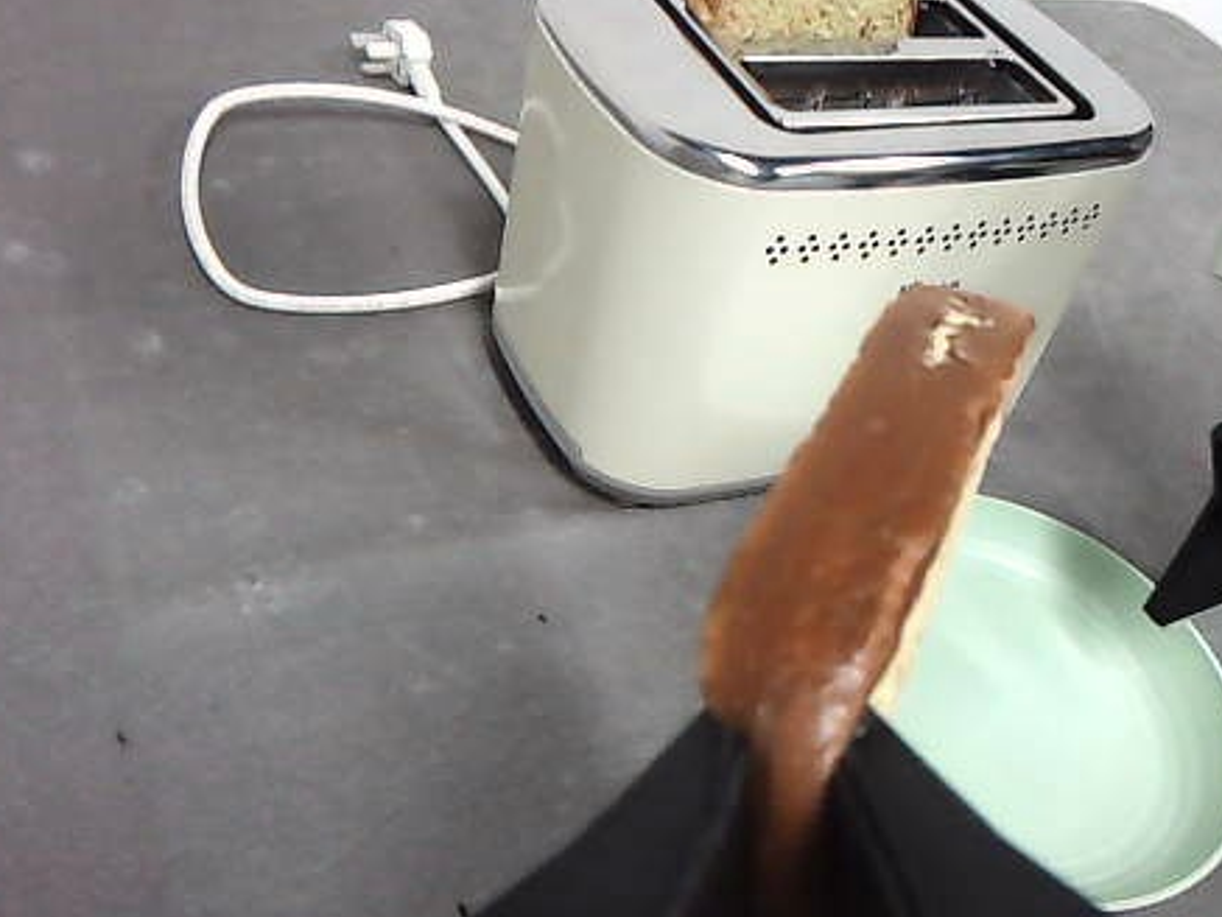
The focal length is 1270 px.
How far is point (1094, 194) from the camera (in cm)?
51.5
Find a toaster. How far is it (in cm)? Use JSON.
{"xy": [725, 211], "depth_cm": 42.7}
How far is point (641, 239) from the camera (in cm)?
44.3
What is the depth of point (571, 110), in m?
0.455
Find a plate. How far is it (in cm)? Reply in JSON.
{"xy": [1086, 722], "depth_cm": 51.6}
